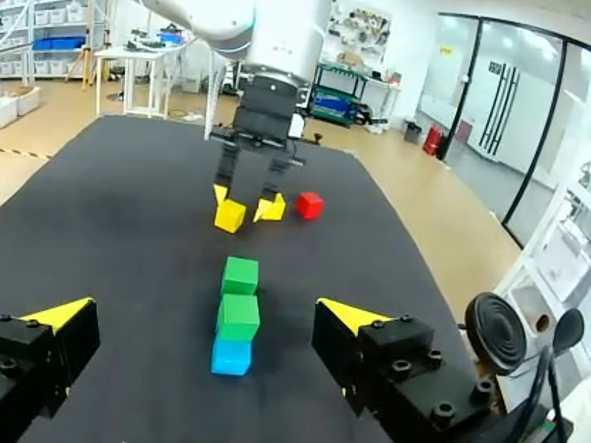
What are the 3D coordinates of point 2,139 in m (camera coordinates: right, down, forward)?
(-2.384, -0.662, 1.526)

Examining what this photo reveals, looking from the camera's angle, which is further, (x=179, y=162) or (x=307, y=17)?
(x=179, y=162)

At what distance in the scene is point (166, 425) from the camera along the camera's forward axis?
0.185m

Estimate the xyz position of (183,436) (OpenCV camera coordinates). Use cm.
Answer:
(-7.4, 17.6, 18.3)

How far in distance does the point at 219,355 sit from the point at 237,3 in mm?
432

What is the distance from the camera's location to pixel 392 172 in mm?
3078

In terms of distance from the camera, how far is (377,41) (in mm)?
4036

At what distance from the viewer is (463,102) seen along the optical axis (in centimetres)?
377.9

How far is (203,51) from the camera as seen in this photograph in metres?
3.505

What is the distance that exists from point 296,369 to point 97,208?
1.095 feet

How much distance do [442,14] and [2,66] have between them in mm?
7273

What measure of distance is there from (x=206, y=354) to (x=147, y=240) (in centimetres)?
17.0

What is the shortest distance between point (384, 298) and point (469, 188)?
3971 mm

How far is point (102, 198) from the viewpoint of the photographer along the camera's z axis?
37.4 centimetres

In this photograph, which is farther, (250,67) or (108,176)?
(108,176)

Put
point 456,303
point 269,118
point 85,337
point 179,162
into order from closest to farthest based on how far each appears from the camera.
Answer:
point 85,337 < point 269,118 < point 179,162 < point 456,303

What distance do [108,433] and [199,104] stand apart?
3.620 m

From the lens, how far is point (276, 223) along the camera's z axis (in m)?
0.454

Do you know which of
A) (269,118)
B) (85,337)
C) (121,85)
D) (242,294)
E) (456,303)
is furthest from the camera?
(121,85)

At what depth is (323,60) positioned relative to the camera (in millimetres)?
3989

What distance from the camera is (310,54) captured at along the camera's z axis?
0.342 metres

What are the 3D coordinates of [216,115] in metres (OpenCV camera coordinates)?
(-0.836, -1.169, 3.078)

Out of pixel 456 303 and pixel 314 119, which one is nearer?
pixel 456 303
